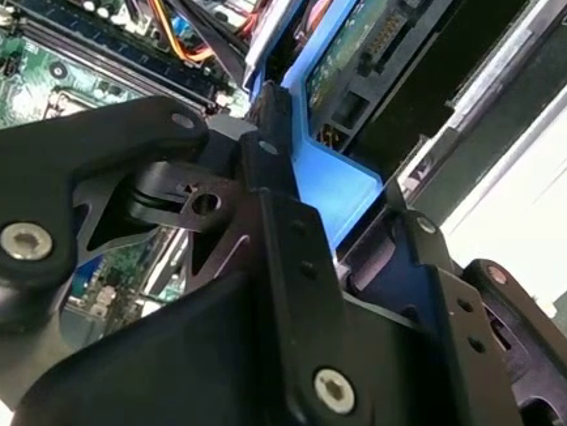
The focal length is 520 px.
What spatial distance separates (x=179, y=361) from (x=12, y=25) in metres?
0.322

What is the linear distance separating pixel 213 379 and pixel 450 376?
0.036m

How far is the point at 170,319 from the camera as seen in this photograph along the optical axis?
0.071 metres

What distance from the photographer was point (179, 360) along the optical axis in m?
0.067

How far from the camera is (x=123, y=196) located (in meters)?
0.102

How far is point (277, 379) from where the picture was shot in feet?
0.214

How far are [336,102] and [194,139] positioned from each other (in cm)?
4.7

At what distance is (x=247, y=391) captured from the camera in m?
0.068

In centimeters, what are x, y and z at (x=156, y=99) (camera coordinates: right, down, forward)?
(-2.7, -2.4, 10.9)

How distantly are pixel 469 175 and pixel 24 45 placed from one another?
0.293 metres

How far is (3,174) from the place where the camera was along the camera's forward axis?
0.242 feet

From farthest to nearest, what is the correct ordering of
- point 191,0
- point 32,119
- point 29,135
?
point 32,119 > point 191,0 > point 29,135

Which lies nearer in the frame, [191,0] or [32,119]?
[191,0]

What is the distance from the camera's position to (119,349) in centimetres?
6.4

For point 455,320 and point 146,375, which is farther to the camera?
point 455,320

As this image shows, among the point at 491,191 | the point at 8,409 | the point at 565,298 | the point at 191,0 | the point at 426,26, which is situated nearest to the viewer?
the point at 8,409

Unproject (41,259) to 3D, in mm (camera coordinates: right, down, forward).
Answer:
(-31, 6, 66)

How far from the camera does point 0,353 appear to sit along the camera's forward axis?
0.065 meters

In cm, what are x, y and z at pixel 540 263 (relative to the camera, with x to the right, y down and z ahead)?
(22.8, 4.4, 46.3)

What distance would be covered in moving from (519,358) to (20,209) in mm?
95

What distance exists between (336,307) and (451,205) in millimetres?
152

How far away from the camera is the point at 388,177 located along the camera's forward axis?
140 mm

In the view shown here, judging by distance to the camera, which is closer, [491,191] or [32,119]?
[32,119]
